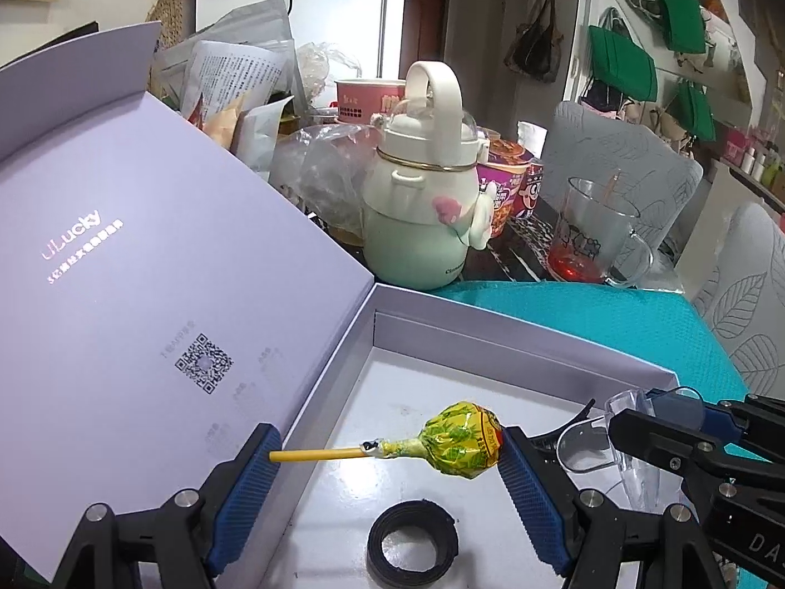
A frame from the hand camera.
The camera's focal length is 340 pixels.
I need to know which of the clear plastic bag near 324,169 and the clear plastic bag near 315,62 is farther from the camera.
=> the clear plastic bag near 315,62
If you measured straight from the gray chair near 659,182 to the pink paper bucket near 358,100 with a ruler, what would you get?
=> roughly 607mm
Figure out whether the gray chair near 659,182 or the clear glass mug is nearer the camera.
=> the clear glass mug
